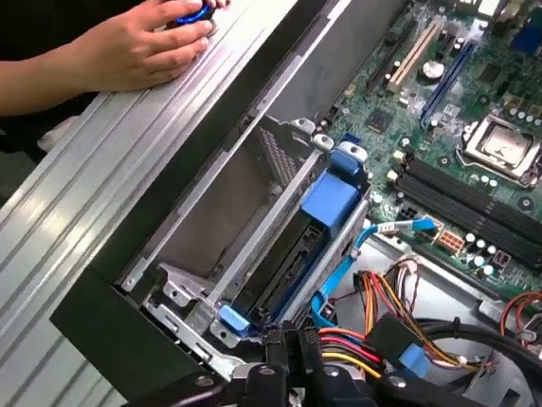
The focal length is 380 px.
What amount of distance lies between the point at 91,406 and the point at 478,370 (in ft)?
1.14

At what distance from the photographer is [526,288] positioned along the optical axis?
1.012 feet

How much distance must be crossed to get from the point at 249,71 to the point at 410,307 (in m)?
0.24

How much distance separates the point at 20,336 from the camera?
397mm

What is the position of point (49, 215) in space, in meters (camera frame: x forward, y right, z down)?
(0.437, -0.262, 0.015)

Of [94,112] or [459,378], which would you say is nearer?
[459,378]

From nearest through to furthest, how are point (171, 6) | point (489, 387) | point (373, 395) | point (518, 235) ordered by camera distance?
point (373, 395), point (489, 387), point (518, 235), point (171, 6)

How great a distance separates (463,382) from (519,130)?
0.23 metres

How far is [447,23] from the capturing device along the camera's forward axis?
1.319 feet

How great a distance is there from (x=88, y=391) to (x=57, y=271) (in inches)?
5.23

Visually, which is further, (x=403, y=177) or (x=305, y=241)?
(x=403, y=177)

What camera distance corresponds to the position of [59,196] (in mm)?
444

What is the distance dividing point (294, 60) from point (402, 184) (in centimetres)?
16.7

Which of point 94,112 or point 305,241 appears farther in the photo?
point 94,112

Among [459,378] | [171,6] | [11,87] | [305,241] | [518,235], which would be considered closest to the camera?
[305,241]

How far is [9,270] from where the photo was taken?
0.42m

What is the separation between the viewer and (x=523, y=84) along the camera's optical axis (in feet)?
1.20

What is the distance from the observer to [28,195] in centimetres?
45.1

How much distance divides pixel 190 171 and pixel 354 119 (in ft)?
0.72

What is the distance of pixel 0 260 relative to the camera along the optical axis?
1.413 feet

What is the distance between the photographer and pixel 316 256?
0.745 feet

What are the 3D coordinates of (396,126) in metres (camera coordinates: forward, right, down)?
(0.376, 0.126, -0.077)

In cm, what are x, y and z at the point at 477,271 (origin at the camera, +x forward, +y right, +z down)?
(32.1, 17.6, 5.8)
